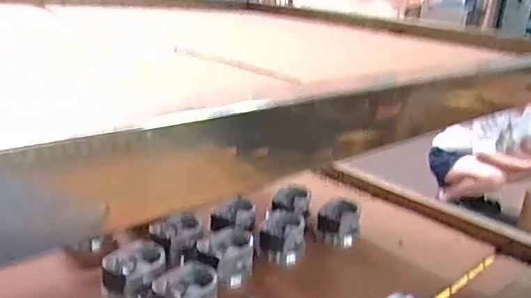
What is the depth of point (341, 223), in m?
0.798
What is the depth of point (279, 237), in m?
0.737
